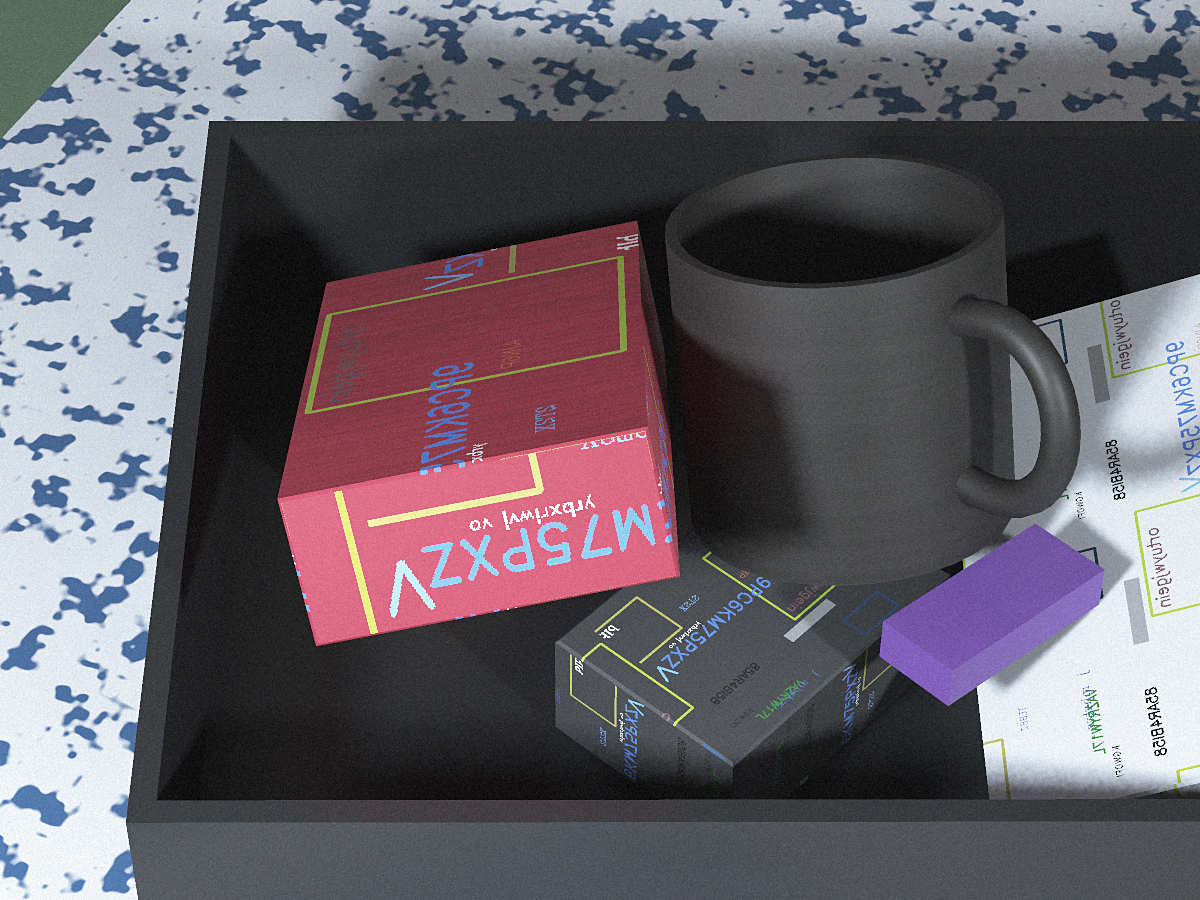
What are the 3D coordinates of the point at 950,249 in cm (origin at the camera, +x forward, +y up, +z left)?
(88.5, 5.4, -9.5)

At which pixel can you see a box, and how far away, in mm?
(482,437), 793 mm

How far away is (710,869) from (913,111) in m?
0.37

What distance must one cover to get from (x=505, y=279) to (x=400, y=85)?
8.26 inches

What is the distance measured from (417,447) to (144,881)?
12.6 cm

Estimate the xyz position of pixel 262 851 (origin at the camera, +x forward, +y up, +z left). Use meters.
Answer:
(0.793, -0.097, 0.082)

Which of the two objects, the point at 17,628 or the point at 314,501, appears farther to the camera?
the point at 17,628

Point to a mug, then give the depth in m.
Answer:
[858,372], 0.824 m

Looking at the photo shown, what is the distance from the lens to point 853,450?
2.736 feet

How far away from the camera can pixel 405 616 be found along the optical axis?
794mm

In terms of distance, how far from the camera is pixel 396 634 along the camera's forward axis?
92.2cm

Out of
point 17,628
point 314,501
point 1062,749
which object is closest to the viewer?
point 314,501

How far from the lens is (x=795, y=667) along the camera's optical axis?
866mm

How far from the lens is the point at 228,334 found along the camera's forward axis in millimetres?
955

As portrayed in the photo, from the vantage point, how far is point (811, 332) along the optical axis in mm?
820

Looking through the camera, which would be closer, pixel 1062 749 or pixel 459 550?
pixel 459 550

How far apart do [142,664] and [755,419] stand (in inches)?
7.79

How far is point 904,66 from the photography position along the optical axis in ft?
3.62

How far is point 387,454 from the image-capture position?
2.611 ft
